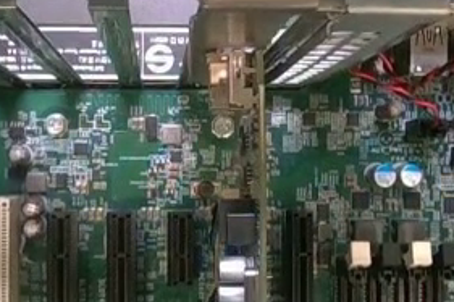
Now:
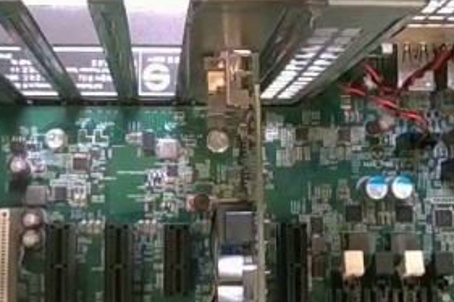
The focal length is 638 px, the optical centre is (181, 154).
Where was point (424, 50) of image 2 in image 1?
[438, 33]
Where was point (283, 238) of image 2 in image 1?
[289, 226]
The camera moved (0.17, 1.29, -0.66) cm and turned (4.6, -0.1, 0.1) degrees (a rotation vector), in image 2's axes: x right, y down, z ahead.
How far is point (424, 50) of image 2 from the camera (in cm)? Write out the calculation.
In image 1: (438, 33)
Lens distortion: small
Without the rotation = (438, 33) rotated by (-4.6, 0.1, -0.1) degrees = (436, 85)
Parallax in y = 85 - 50 = 35 px
Pixels from centre = 85 - 154 = -69 px
Depth = (focal length * move down - pixels from centre * move ahead) / parallax = (638 * 1.29 - (-69) * (-0.66)) / 35 = (823.02 - 45.54) / 35 = 777.48 / 35 = 22.2 cm
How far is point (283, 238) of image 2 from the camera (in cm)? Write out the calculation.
In image 1: (289, 226)
Lens distortion: small
Without the rotation = (289, 226) rotated by (-4.6, 0.1, -0.1) degrees = (292, 278)
Parallax in y = 278 - 238 = 40 px
Pixels from centre = 278 - 154 = 124 px
Depth = (focal length * move down - pixels from centre * move ahead) / parallax = (638 * 1.29 - 124 * (-0.66)) / 40 = (823.02 - (-81.84)) / 40 = 904.86 / 40 = 22.6 cm
